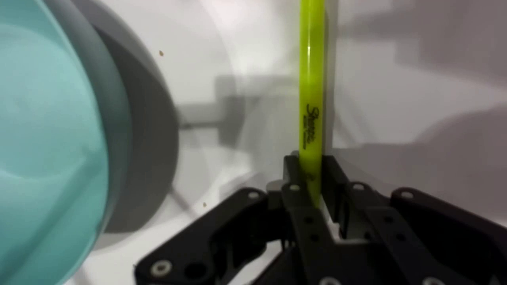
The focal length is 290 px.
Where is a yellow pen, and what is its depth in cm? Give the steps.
Position in the image: (312, 79)
Edges: (299, 103), (324, 104)
Apparent size = √((324 - 299)² + (104 - 103)²) = 25 px
Physical size ≈ 1.3 cm
Distance = focal length × physical size / apparent size = 290 × 1.3 / 25 = 15.1 cm
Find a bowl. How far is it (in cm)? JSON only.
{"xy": [47, 118], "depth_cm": 17.2}
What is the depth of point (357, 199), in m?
0.119
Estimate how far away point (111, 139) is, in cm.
11.5
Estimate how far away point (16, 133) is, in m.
0.175
